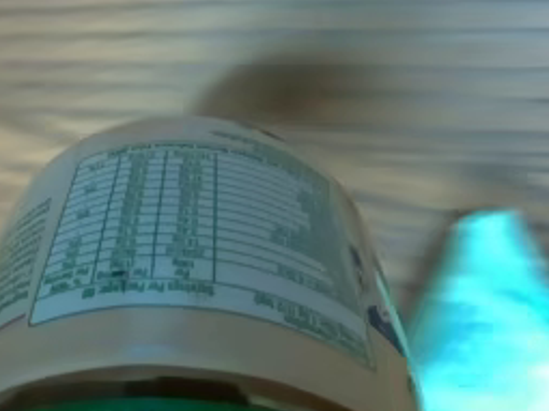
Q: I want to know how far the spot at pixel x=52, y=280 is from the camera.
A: By my estimate, the spot at pixel x=52, y=280 is 7.5 centimetres from the camera.
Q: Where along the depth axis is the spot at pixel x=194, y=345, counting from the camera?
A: From the lens, the spot at pixel x=194, y=345 is about 6.5 centimetres away.
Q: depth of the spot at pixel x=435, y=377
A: The spot at pixel x=435, y=377 lies at roughly 18.2 centimetres from the camera.
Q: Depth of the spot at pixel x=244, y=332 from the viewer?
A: Along the camera's viewing axis, the spot at pixel x=244, y=332 is 6.8 centimetres out.
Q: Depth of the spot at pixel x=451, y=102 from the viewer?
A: The distance from the camera to the spot at pixel x=451, y=102 is 19.0 centimetres.
